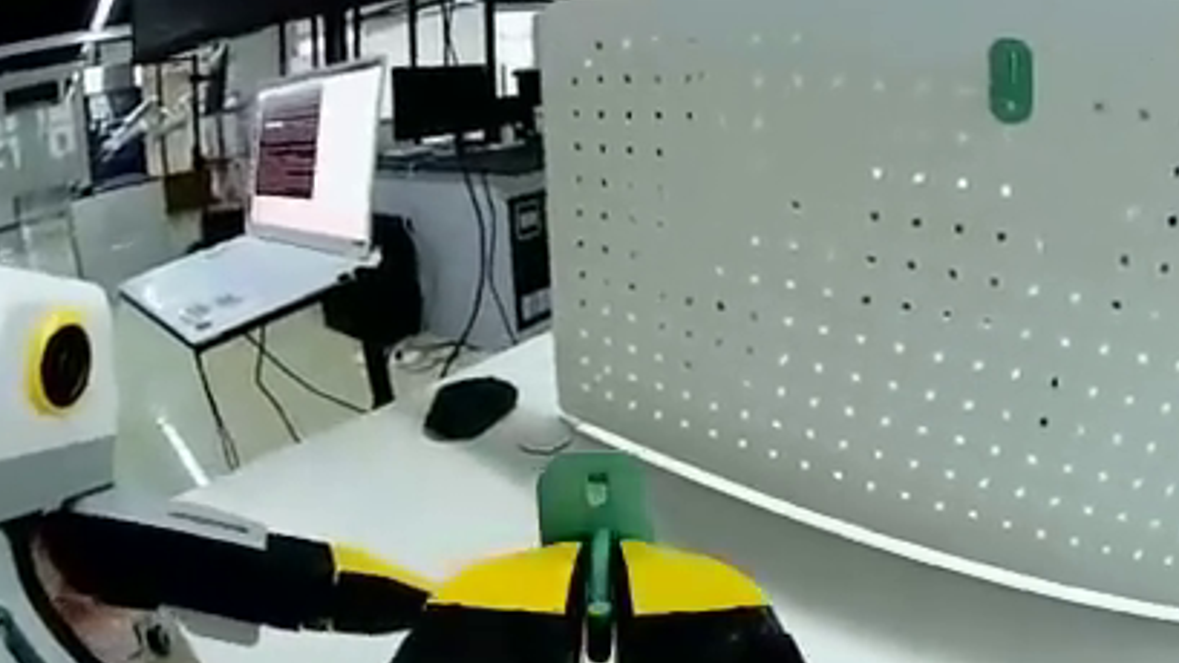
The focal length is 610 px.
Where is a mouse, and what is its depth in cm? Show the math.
Pixel: (468, 407)
Edge pixels: (430, 407), (514, 407)
Size in pixels = 514 − 430 = 84 px
Physical size ≈ 8.1 cm
Depth = focal length × physical size / size in pixels = 610 × 8.1 / 84 = 58.8 cm
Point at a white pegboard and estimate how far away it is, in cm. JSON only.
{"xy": [1076, 356], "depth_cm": 25.6}
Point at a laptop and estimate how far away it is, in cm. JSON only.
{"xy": [281, 229], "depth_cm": 79.6}
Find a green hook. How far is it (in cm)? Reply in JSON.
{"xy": [589, 503], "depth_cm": 11.9}
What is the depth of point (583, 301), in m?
0.505
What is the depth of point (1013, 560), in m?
0.295
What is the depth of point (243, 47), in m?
4.009
